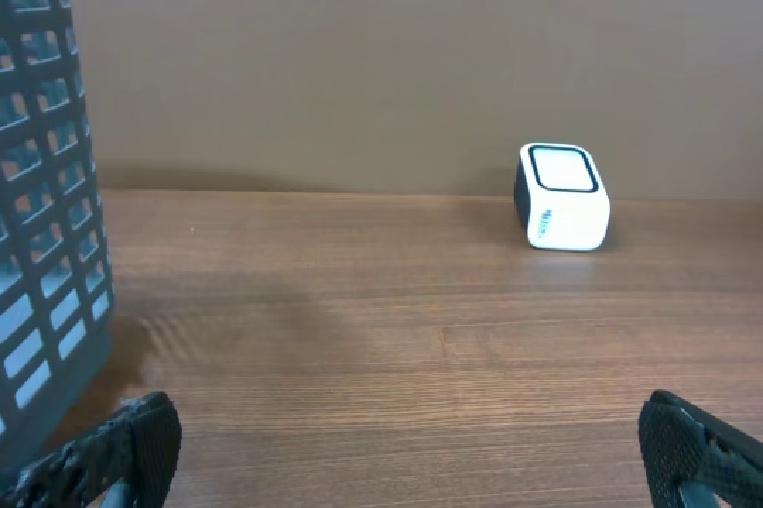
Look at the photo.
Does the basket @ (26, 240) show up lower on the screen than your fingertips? No.
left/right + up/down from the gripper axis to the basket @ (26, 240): Move the gripper 19.8 centimeters left and 2.3 centimeters down.
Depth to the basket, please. The camera is 23.1 centimeters from the basket.
